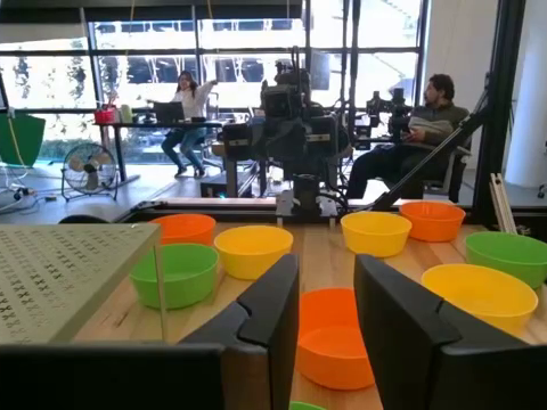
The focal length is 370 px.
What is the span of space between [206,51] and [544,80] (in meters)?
3.384

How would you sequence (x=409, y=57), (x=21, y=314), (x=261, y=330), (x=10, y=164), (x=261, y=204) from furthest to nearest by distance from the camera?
(x=10, y=164) → (x=409, y=57) → (x=261, y=204) → (x=21, y=314) → (x=261, y=330)

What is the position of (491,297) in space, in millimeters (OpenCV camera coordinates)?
(272, 116, 441)

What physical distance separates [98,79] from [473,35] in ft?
13.014

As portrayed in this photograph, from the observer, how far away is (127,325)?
0.447m

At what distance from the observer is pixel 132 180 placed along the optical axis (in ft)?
14.646

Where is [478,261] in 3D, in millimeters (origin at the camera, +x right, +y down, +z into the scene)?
(291, 80, 505)

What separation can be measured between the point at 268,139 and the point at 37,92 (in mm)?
4833

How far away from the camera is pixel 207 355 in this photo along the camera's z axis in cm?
3.6

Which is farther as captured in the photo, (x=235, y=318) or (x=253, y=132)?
(x=253, y=132)

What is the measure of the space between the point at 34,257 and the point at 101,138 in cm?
456.5

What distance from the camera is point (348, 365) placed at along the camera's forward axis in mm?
312

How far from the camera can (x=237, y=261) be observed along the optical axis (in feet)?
1.760

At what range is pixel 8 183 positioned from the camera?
4.556 meters

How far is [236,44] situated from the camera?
12.902 feet

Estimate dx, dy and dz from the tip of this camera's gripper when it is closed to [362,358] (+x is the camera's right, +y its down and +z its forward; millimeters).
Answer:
(60, 111, 202)

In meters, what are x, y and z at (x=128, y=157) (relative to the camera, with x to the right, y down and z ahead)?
(-1.698, -0.554, 4.436)

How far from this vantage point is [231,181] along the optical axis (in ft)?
8.074

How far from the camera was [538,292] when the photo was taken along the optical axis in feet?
1.574

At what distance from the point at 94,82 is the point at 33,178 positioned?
144.7 centimetres

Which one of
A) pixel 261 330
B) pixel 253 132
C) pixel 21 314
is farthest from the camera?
pixel 253 132

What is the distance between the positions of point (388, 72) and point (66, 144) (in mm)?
3768

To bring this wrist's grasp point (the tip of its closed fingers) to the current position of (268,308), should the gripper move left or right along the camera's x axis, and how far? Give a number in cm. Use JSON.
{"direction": "left", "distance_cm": 1.8}

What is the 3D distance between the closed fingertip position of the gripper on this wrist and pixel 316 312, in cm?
32.7

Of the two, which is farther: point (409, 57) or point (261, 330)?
point (409, 57)

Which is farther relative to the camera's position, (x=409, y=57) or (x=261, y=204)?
(x=409, y=57)

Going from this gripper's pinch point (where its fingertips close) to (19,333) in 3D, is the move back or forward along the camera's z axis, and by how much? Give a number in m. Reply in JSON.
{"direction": "forward", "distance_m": 0.106}
